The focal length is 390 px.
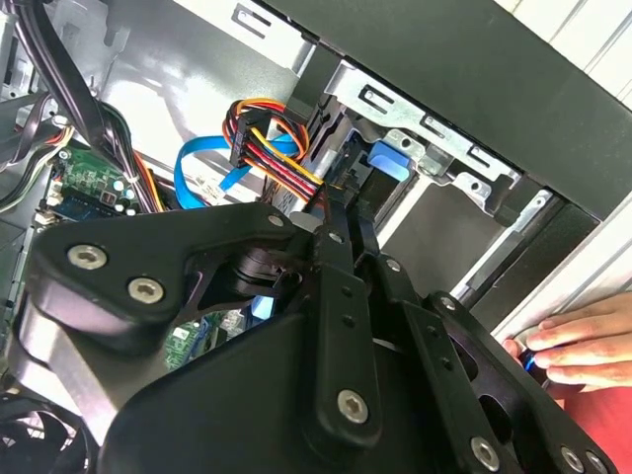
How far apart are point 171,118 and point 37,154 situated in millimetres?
99

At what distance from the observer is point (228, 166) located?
1.023 feet

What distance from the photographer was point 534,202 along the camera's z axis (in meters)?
0.156

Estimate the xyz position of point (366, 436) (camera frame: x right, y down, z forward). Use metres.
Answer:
(0.008, 0.032, 0.062)

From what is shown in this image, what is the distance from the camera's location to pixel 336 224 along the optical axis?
135 millimetres

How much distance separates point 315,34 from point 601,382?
15.95 inches

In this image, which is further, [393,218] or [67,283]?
[393,218]

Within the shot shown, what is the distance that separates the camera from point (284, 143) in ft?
0.695

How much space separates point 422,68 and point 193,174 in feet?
0.751

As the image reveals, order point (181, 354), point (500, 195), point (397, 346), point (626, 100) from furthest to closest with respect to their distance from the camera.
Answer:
point (181, 354) > point (626, 100) > point (500, 195) > point (397, 346)

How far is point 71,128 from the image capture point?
0.875 feet

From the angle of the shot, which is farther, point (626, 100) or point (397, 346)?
point (626, 100)

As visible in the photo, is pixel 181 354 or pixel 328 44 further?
pixel 181 354

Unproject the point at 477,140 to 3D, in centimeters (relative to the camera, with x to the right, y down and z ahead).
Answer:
(5.8, -3.3, 13.9)

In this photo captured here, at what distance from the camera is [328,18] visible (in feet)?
0.382

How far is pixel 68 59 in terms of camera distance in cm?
16.3

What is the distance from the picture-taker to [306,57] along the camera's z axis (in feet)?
0.413

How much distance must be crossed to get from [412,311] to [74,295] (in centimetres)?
7.7

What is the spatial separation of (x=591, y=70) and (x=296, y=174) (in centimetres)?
27.3

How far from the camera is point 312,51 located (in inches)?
4.92

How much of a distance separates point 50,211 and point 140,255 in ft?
0.908

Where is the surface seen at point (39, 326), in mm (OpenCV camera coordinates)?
(-50, 17, 70)

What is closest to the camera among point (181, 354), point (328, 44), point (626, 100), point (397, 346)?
point (397, 346)
